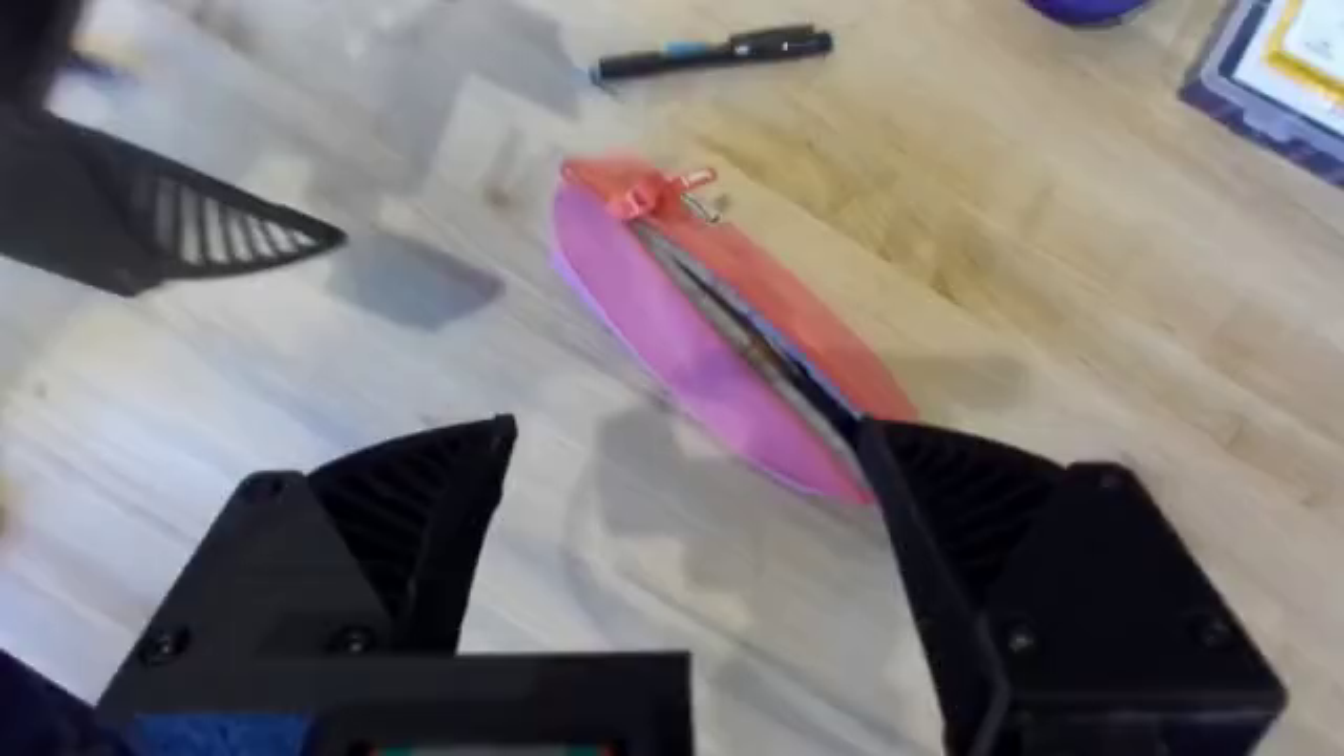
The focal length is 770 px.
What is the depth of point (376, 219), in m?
0.429
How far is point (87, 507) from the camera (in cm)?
43.2
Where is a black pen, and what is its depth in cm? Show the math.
Location: (786, 43)
Edges: (594, 67), (829, 37)
Span in pixels = √((829 − 594)² + (67 − 37)²) = 237 px
Actual span ≈ 12.9 cm
Distance from the camera = focal length × actual span / span in pixels = 770 × 12.9 / 237 = 41.9 cm
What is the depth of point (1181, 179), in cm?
42.3
